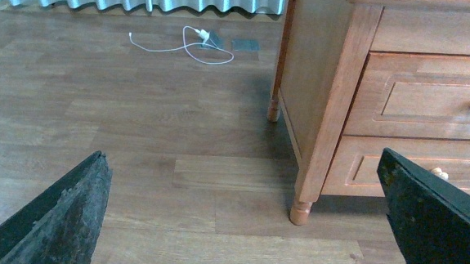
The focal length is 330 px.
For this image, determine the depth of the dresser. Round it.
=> That's 46 cm.
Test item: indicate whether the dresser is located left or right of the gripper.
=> The dresser? right.
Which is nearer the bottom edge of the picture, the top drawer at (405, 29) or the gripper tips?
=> The gripper tips are nearer the bottom of the picture than the top drawer at (405, 29).
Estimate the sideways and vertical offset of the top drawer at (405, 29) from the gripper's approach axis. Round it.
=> Shift 25 cm right and 7 cm down.
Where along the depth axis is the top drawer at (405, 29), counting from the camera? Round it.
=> That's 42 cm.
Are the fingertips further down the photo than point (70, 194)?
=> No.
